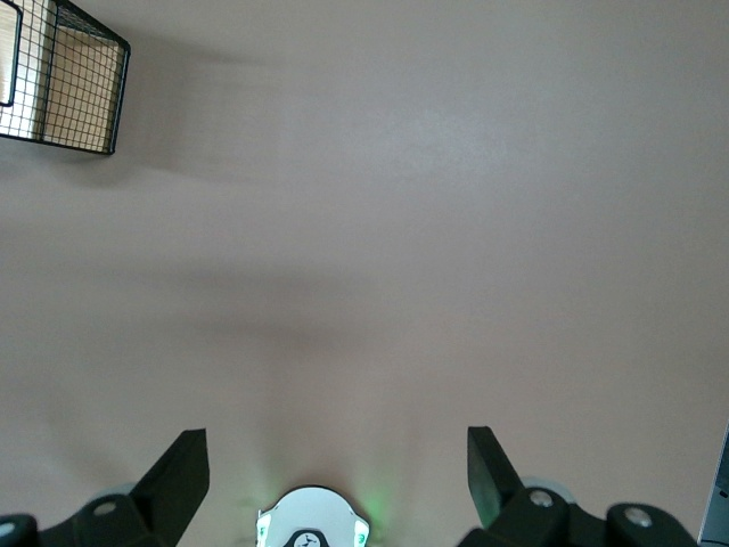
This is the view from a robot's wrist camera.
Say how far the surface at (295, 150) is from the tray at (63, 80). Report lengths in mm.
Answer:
284
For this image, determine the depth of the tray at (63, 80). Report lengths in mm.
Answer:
496
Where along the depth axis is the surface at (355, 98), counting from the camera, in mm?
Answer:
629
